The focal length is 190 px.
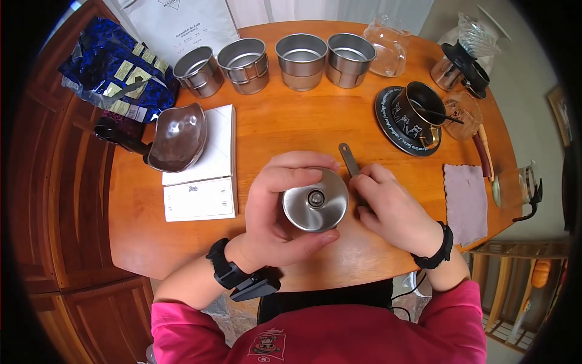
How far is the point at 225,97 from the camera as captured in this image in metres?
0.320

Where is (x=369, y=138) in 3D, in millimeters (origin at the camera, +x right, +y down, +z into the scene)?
(127, -81, 280)

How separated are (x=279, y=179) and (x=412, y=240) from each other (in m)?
0.166

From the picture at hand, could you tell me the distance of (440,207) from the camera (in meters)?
0.257

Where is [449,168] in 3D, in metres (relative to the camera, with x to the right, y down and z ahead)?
(0.297, -0.037, 0.258)

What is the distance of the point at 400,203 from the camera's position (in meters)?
0.183

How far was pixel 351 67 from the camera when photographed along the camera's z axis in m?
0.257

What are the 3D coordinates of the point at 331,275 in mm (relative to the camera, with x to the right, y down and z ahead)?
(62, 139, 270)

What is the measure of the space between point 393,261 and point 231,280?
0.236 metres

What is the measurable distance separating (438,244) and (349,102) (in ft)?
0.874

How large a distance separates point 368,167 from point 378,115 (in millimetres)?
113

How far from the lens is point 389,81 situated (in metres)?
0.303

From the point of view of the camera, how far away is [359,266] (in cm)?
25.3

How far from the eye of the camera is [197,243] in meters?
0.266

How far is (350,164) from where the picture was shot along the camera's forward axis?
0.903ft

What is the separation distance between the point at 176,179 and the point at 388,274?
14.71 inches

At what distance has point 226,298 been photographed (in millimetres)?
960

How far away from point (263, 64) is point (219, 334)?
1.444 ft
